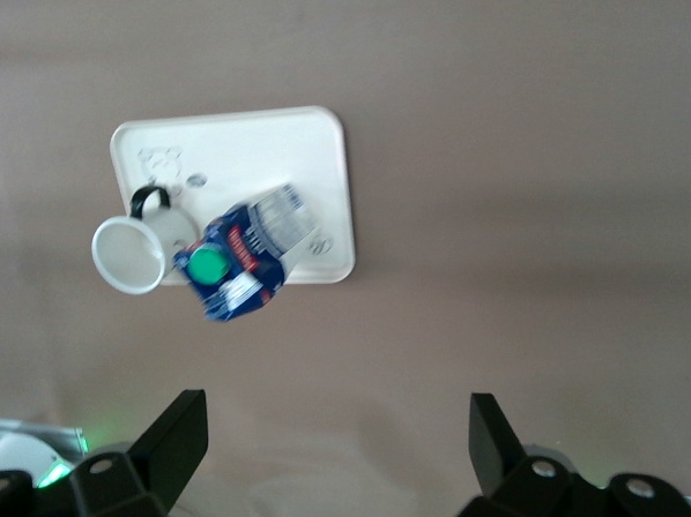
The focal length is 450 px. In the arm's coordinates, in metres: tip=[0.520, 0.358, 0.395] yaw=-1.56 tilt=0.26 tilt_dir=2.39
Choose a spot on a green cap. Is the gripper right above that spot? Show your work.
Green cap: pixel (209, 266)
Going straight down, the gripper lands at: (419, 195)
Error right in the image ≈ -0.173 m
Error up in the image ≈ -0.032 m
Image right, in the arm's axes = (cos(yaw), sin(yaw)) = (cos(-1.56), sin(-1.56)) = (0.011, -1.000)
Image up, in the arm's axes = (-sin(yaw), cos(yaw)) = (1.000, 0.011)
Move = error right × image right + error up × image up = -0.173 × (0.011, -1.000) + (-0.032) × (1.000, 0.011) = (-0.034, 0.173) m
New position = tip + move = (0.520, 0.358) + (-0.034, 0.173) = (0.486, 0.531) m
Length of the move = √((-0.034)² + 0.173²) = 0.176 m
Lined up (within 0.02 m)? 0.176 ≥ 0.02, so no
